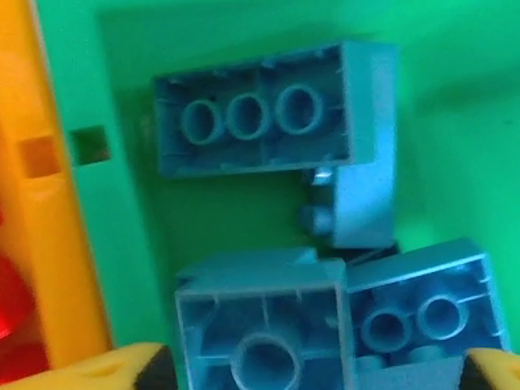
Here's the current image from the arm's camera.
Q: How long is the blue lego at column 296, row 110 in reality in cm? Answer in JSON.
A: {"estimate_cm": 6.4}
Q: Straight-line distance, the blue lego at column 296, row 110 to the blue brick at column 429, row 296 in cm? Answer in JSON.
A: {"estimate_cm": 6.3}
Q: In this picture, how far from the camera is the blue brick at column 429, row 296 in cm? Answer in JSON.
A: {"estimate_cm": 14.5}
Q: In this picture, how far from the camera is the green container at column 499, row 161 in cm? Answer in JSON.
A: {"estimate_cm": 15.1}
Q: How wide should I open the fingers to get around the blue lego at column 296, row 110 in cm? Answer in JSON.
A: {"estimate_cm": 3.0}
